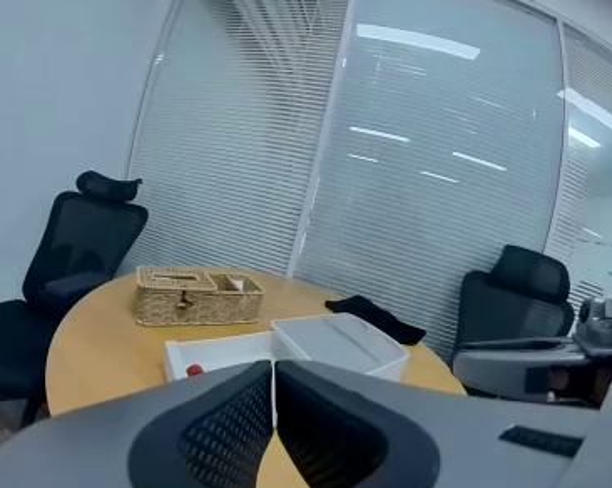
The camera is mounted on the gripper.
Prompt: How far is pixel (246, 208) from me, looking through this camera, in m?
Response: Its depth is about 1.107 meters.

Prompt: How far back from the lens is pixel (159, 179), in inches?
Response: That's 46.1 inches.

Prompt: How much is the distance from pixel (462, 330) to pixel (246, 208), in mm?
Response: roughly 1038 millimeters

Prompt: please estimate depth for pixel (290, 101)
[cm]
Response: The camera is 103.2 centimeters from pixel (290, 101).

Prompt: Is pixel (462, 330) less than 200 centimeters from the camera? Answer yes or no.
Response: Yes.

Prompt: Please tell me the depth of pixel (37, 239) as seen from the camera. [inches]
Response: Looks like 33.1 inches.

